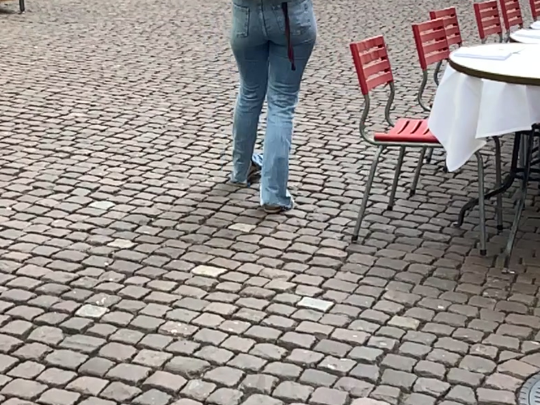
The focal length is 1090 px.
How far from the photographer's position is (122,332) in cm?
325

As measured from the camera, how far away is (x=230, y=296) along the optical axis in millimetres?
3602

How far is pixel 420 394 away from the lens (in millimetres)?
2988

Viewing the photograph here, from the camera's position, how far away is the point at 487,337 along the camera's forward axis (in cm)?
341

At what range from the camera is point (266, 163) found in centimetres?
473

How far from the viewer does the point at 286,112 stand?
4.64 meters

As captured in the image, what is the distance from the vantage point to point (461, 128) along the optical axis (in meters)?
4.05

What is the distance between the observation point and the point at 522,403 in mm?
2961

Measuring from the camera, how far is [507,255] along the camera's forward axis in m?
4.23
